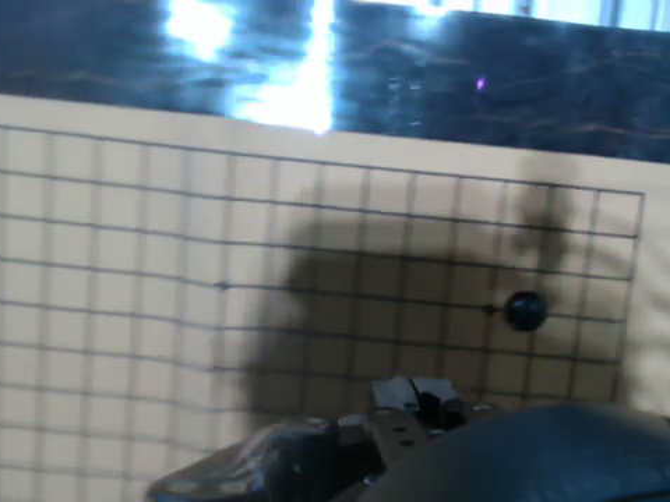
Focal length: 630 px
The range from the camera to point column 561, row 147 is 33.1 cm.
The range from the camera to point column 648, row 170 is 33.5 cm.
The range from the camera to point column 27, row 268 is 32.1 cm.
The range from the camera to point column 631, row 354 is 34.7 cm.
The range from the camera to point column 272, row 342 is 33.4 cm.
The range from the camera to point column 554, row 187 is 33.3 cm.
